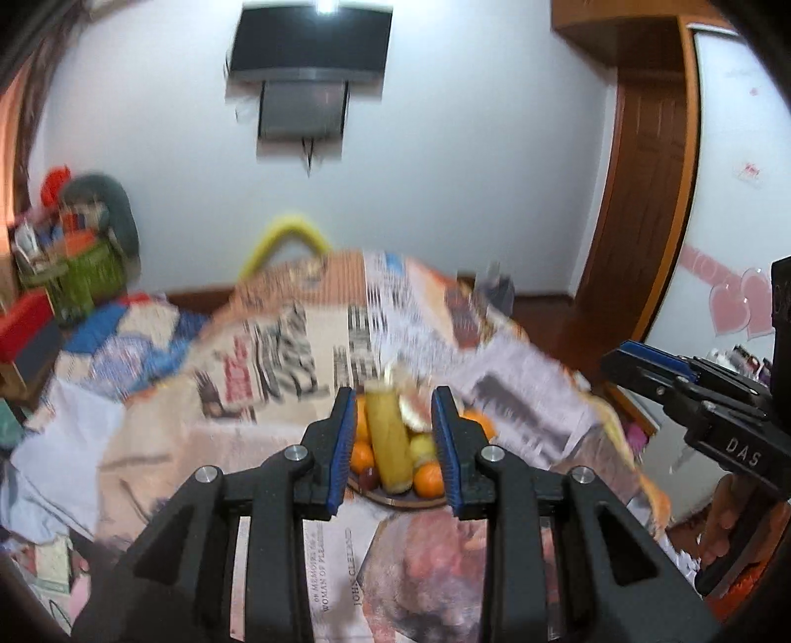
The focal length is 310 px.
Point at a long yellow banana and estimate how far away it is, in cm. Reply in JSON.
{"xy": [388, 445], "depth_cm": 27.0}
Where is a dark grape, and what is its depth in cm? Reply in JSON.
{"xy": [369, 478], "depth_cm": 26.9}
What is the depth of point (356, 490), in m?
0.275
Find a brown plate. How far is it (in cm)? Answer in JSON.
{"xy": [396, 500], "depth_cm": 25.7}
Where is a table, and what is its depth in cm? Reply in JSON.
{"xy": [277, 396], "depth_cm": 37.4}
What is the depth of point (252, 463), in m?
0.272
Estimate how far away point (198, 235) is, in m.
1.258
